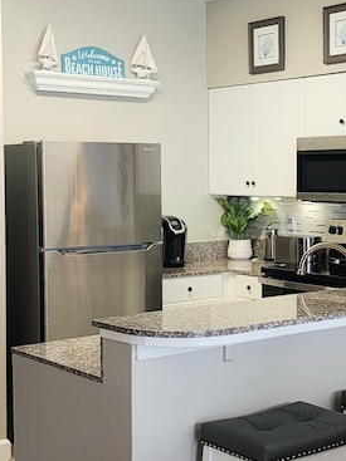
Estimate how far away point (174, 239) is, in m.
5.754
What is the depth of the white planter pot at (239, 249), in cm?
615.2
